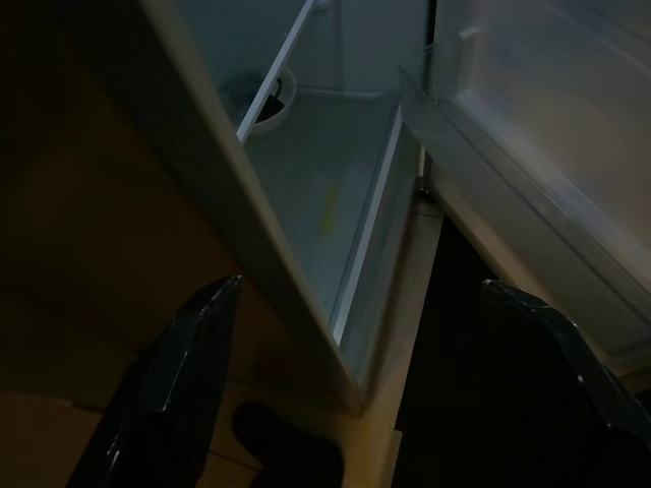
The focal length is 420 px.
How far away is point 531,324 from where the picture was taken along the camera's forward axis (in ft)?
0.273

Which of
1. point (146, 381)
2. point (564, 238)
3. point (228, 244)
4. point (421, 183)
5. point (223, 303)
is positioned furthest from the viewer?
point (421, 183)

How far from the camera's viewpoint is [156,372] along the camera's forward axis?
7.1 centimetres

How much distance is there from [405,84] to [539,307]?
0.406 metres

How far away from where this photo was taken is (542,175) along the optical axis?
0.398 metres

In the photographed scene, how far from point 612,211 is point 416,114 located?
0.214 meters

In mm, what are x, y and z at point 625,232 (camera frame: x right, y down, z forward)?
(257, -9, 361)

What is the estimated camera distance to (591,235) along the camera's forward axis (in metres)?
0.373

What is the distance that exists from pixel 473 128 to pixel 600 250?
0.544 ft

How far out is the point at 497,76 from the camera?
0.398 metres

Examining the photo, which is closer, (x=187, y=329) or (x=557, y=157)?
(x=187, y=329)

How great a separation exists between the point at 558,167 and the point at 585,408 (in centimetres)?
38.3

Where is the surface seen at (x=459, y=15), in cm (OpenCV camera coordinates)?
(11.7, -20.3, 37.1)

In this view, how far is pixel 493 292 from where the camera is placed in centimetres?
10.0

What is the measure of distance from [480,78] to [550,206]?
0.468ft

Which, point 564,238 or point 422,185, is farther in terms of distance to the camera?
point 422,185

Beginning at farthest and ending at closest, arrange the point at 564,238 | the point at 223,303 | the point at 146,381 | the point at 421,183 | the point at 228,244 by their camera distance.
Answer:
1. the point at 421,183
2. the point at 564,238
3. the point at 228,244
4. the point at 223,303
5. the point at 146,381

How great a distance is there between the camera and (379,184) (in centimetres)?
41.9

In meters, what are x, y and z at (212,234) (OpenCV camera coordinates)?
(-0.050, -0.004, 0.181)

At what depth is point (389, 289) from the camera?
22.50 inches

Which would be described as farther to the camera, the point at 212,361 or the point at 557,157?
the point at 557,157

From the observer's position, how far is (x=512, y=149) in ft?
1.347
